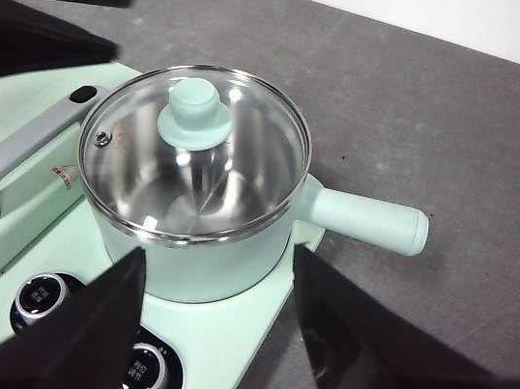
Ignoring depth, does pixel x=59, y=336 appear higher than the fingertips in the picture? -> no
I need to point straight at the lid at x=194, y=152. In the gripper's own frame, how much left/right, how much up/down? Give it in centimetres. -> 1.6 to the left; 3.0 down
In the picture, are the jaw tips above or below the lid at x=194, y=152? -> below
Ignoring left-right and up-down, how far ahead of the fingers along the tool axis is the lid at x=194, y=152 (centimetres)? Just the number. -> 16.5
